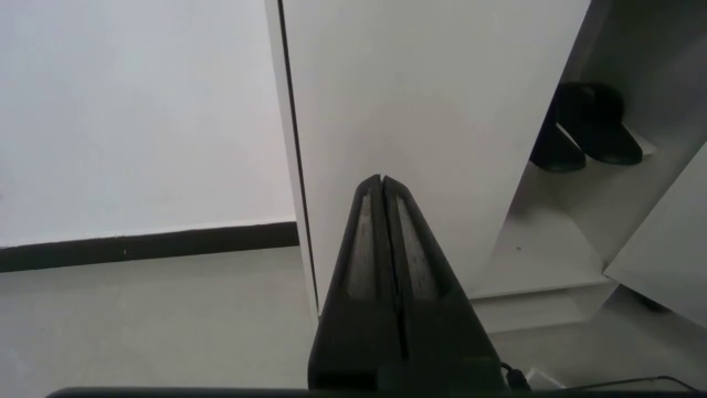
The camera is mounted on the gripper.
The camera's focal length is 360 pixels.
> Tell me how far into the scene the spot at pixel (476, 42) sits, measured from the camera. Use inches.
10.7 in
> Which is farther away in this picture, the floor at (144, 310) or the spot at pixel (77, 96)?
the floor at (144, 310)
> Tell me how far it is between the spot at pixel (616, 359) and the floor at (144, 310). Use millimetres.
824 mm
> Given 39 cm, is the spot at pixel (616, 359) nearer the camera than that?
no
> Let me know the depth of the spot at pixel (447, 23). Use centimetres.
26.0 cm
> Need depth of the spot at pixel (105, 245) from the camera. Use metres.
0.696 m
